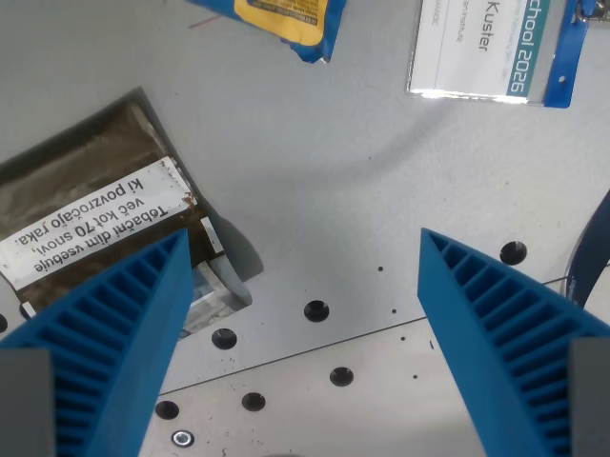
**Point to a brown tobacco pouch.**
(91, 210)

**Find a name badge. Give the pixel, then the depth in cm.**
(486, 48), 33.8 cm

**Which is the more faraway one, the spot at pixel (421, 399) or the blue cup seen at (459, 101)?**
I don't see the blue cup anywhere in the frame.

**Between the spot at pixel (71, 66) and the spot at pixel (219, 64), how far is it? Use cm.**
around 8.7 cm

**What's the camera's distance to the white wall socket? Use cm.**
The camera can't see the white wall socket from here.

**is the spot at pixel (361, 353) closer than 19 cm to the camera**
no

